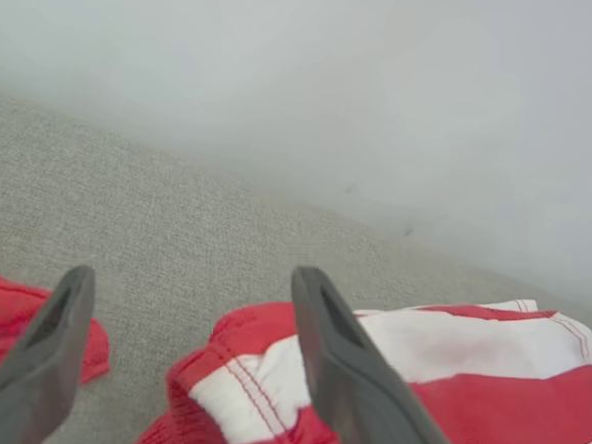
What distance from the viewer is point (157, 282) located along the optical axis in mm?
213

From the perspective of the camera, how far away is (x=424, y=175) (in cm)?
49.8

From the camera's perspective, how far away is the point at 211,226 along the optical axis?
0.261 m

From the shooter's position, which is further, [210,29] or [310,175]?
[310,175]

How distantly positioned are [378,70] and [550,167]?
19.3 cm

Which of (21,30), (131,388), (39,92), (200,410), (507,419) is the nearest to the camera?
(200,410)

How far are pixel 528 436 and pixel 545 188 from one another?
0.333 metres

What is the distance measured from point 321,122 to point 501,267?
0.906ft

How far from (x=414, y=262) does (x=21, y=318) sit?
9.93 inches

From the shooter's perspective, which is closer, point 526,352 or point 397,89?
point 526,352

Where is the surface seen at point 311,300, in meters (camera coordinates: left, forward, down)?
(-0.002, 0.092, 0.014)

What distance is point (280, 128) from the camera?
0.449 meters

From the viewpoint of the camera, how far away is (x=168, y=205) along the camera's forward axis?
259 mm

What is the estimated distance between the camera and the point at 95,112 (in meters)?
0.419

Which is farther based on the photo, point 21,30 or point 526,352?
point 21,30

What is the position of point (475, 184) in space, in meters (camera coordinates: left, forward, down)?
(-0.163, 0.509, -0.034)

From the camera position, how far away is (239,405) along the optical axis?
0.122 m

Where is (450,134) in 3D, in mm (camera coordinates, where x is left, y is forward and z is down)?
(-130, 469, -75)

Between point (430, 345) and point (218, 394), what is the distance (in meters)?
0.122

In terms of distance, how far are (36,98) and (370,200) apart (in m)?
0.328

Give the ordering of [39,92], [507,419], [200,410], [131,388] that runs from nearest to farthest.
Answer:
[200,410], [131,388], [507,419], [39,92]

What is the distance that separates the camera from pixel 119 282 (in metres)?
0.202

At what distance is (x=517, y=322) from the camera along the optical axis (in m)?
0.301
